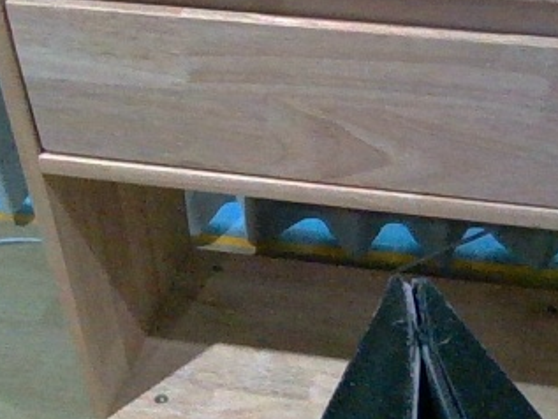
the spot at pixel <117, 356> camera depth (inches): 31.5
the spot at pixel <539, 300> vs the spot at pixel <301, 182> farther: spot at pixel <539, 300>
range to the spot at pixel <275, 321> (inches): 35.2
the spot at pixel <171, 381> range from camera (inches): 32.6
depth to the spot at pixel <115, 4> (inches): 19.4
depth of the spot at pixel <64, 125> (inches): 22.0
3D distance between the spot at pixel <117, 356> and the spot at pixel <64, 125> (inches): 13.0
